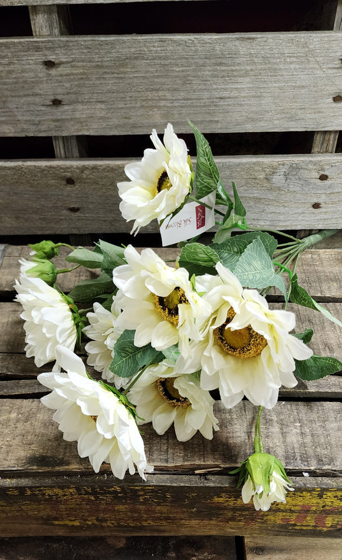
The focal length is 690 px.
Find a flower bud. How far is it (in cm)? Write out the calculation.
Pixel: (263, 480)
Opposite edges: (252, 454), (272, 501)
Size in pixels = √((272 - 252)² + (501 - 454)²) = 51 px
Real size ≈ 4.2 cm
Distance = focal length · real size / size in pixels = 690 · 4.2 / 51 = 56.8 cm
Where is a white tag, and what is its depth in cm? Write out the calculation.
Pixel: (189, 221)
Opposite edges: (161, 241), (214, 202)
Size in pixels = √((214 - 161)² + (241 - 202)²) = 66 px
Real size ≈ 6.3 cm
Distance = focal length · real size / size in pixels = 690 · 6.3 / 66 = 65.9 cm
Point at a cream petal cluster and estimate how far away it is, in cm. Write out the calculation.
Pixel: (244, 344)
Opposite edges: (217, 265), (269, 407)
Size in pixels = √((269 - 217)² + (407 - 265)²) = 151 px
Real size ≈ 11.2 cm
Distance = focal length · real size / size in pixels = 690 · 11.2 / 151 = 51.2 cm
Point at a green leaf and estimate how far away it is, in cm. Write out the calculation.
Pixel: (204, 166)
Opposite edges: (190, 121), (216, 202)
Size in pixels = √((216 - 190)² + (202 - 121)²) = 85 px
Real size ≈ 7.5 cm
Distance = focal length · real size / size in pixels = 690 · 7.5 / 85 = 60.9 cm
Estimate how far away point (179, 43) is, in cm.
70.2
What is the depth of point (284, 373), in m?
0.513
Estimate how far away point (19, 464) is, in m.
0.620
